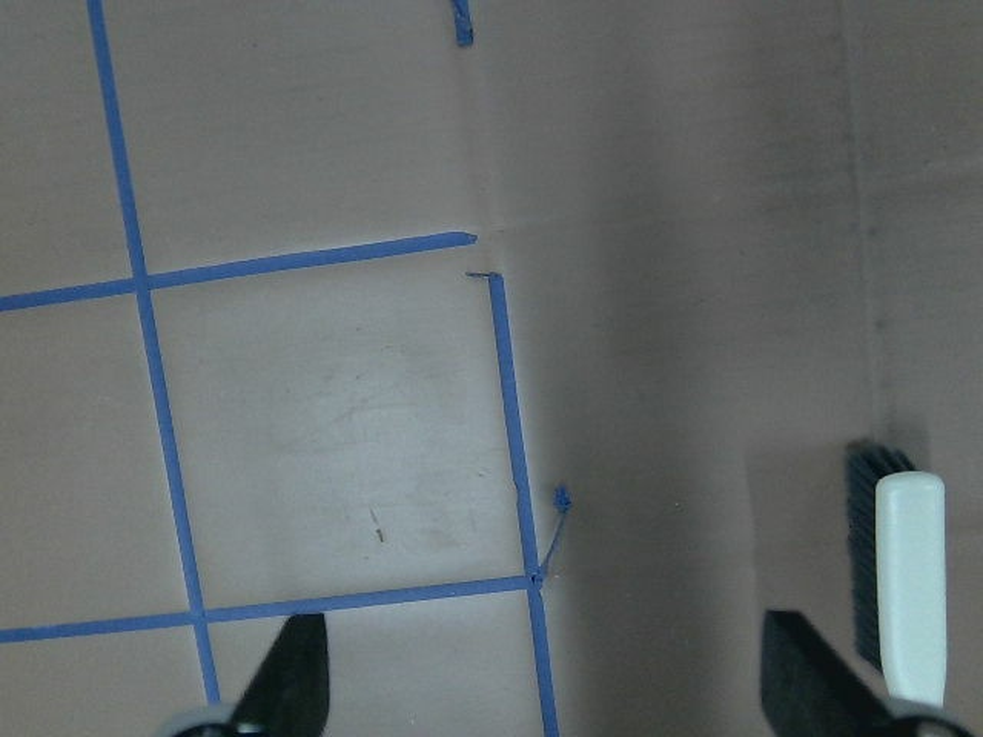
What advance is still needed to bring the fingertips level with the white brush handle at pixel (913,495)? Use cm. Leave out the unit.
25.8
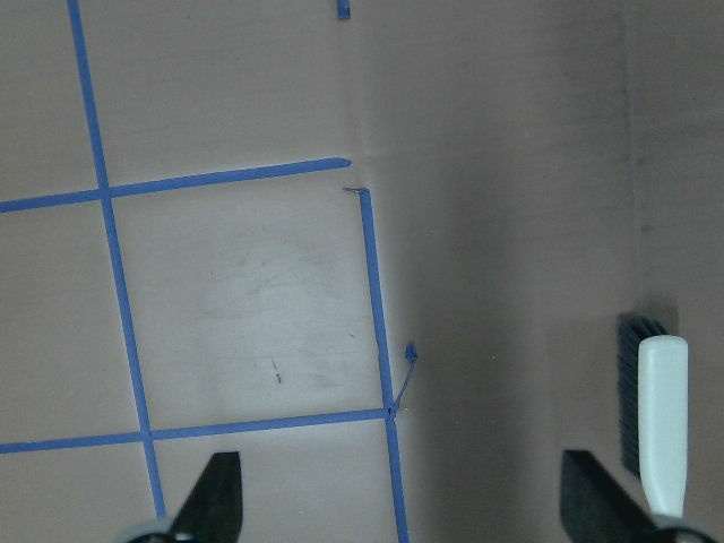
What advance is still needed to bring the fingertips level with the white brush handle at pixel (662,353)? Use cm. Leave out the unit.
26.6
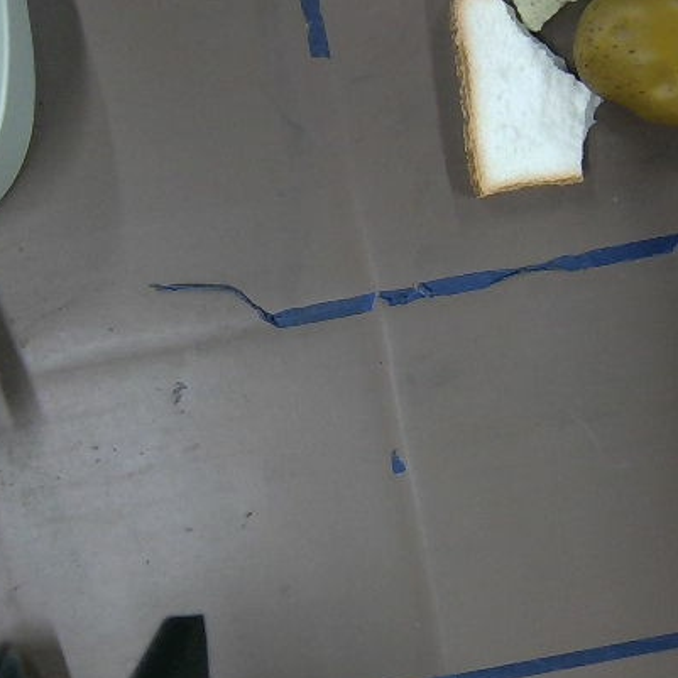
What advance is still needed to bring the fingertips level with the white bread slice at pixel (526,110)? Use cm. Leave out the unit.
27.3
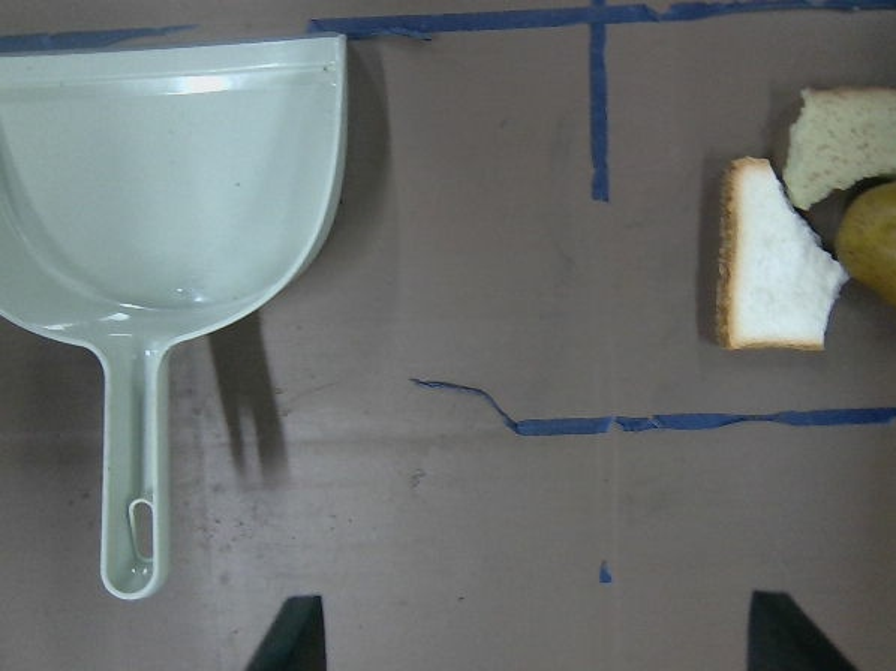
What advance is still needed to bring the fingertips level with the white bread slice at pixel (781,283)? Use cm. Leave out the unit.
25.1
